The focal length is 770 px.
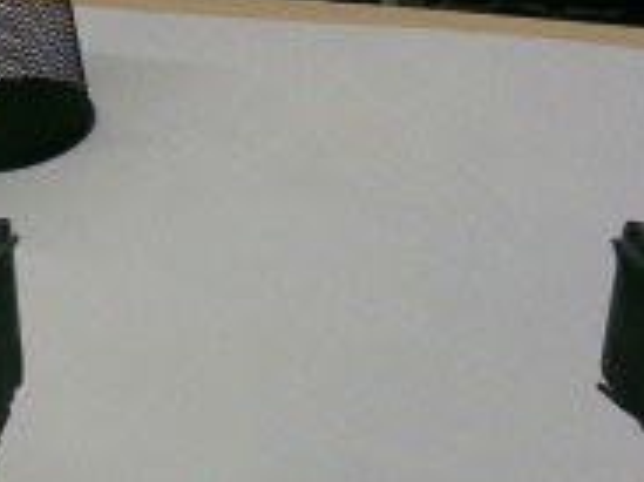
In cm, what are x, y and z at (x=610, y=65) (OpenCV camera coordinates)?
(15.1, -9.4, 41.8)

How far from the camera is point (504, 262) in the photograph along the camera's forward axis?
287mm

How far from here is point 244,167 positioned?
13.12 inches

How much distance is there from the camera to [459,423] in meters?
0.227

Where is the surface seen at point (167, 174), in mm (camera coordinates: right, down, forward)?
(-68, -29, 329)

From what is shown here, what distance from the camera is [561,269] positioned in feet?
0.931

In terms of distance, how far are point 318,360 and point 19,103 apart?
17.6cm

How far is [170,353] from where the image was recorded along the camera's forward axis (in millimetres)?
246

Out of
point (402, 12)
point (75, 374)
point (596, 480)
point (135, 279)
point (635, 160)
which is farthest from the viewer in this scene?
point (402, 12)

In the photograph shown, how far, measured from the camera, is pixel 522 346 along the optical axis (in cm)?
25.3

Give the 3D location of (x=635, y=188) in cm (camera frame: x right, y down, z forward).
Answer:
(12.7, -2.2, 32.7)

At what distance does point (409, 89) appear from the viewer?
39.2 cm

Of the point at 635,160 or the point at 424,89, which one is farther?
the point at 424,89

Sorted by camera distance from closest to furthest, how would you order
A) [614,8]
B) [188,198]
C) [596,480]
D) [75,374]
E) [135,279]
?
[596,480], [75,374], [135,279], [188,198], [614,8]

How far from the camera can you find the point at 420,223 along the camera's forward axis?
30.3 cm

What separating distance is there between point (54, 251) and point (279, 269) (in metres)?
0.087

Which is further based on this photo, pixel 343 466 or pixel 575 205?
pixel 575 205

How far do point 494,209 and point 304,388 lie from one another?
12.1cm

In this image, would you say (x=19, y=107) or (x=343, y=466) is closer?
(x=343, y=466)

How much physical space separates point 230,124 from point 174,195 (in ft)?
0.203

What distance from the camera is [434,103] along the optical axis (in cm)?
38.1

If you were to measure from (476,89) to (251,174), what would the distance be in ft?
0.438

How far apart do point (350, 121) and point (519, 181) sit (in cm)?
8.4
